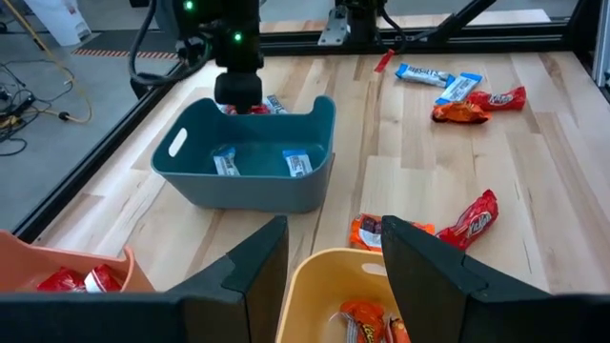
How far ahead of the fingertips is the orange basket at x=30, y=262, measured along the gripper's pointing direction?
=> ~179 mm
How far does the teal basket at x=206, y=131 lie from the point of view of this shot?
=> ~431 mm
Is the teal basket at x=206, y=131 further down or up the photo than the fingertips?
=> up
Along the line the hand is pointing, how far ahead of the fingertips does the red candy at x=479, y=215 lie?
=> ~180 mm
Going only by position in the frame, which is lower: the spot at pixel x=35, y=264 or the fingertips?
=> the spot at pixel x=35, y=264
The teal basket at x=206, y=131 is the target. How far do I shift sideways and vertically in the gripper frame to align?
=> 153 mm left, 36 mm down
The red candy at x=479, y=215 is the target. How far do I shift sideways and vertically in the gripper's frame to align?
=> 163 mm right, 89 mm down
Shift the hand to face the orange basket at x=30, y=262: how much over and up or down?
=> 308 mm left, 146 mm down
